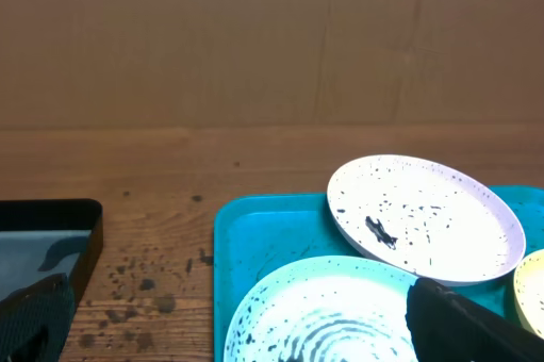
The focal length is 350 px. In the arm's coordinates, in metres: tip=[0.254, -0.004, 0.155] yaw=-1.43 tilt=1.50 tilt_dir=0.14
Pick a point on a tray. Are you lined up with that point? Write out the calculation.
Tray: at (274, 228)
Spot straight below the gripper: below the picture
Gap right in the picture: about 0.039 m
Gap up in the picture: about 0.223 m
Picture right, in the arm's axes = (cos(yaw), sin(yaw)) = (cos(-1.43), sin(-1.43)) = (0.140, -0.990)
Picture up, in the arm's axes = (-sin(yaw), cos(yaw)) = (0.990, 0.140)
Move = gap right * picture right + gap up * picture up = 0.039 * (0.140, -0.990) + 0.223 * (0.990, 0.140) = (0.226, -0.007) m
Target = tip + move = (0.254, -0.004) + (0.226, -0.007) = (0.480, -0.011) m
Distance to move = sqrt(0.226^2 + (-0.007)^2) = 0.226 m
Lined up (within 0.02 m)? 0.226 >= 0.02, so no
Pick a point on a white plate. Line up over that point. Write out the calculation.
White plate: at (456, 228)
Spot straight below the gripper: below the picture
Gap right in the picture: about 0.225 m
Gap up in the picture: about 0.211 m
Picture right, in the arm's axes = (cos(yaw), sin(yaw)) = (cos(-1.43), sin(-1.43)) = (0.140, -0.990)
Picture up, in the arm's axes = (-sin(yaw), cos(yaw)) = (0.990, 0.140)
Move = gap right * picture right + gap up * picture up = 0.225 * (0.140, -0.990) + 0.211 * (0.990, 0.140) = (0.240, -0.193) m
Target = tip + move = (0.254, -0.004) + (0.240, -0.193) = (0.494, -0.197) m
Distance to move = sqrt(0.240^2 + (-0.193)^2) = 0.308 m
Lined up before moving (within 0.02 m)? 0.308 >= 0.02, so no
